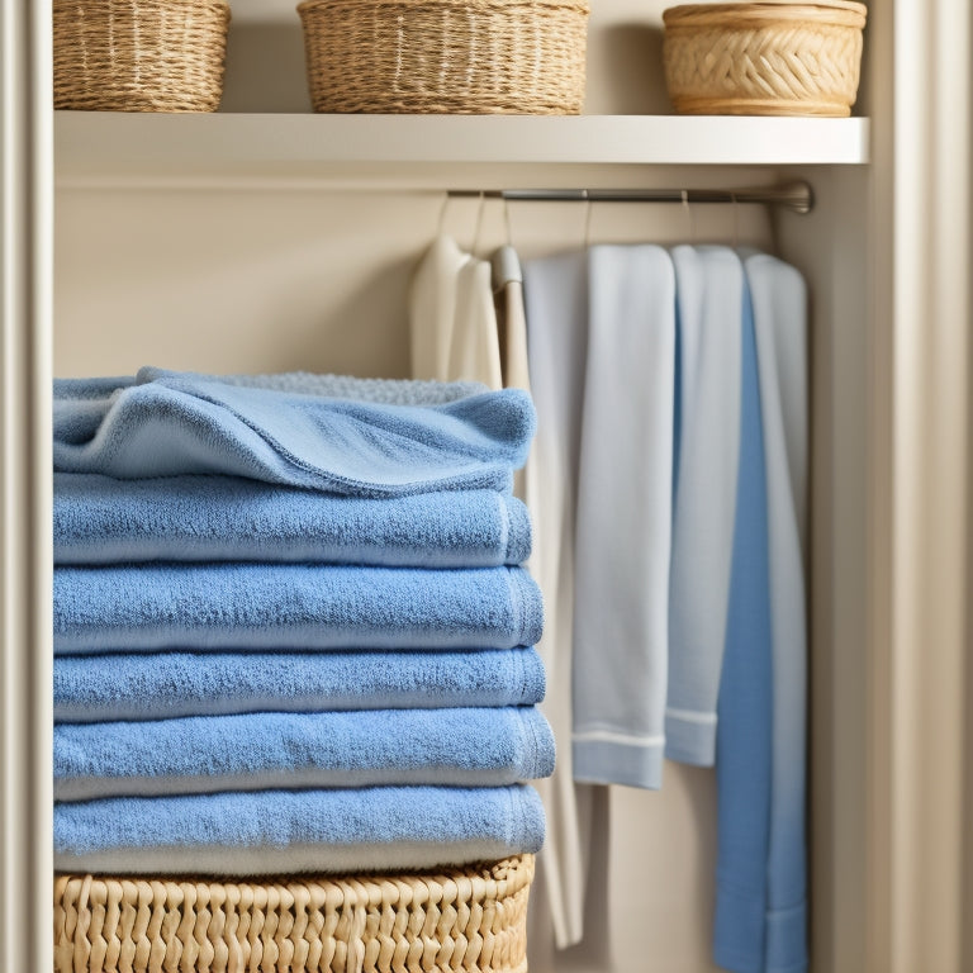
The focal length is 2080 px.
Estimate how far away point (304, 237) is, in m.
2.068
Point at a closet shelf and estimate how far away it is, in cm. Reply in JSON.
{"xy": [435, 143], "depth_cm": 181.0}
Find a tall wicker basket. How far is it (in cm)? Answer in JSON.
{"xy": [298, 924], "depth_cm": 161.0}
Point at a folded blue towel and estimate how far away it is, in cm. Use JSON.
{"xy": [302, 751], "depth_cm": 161.4}
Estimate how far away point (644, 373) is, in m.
1.993
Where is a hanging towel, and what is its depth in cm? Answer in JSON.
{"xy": [559, 560], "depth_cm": 203.4}
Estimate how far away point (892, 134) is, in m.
1.809
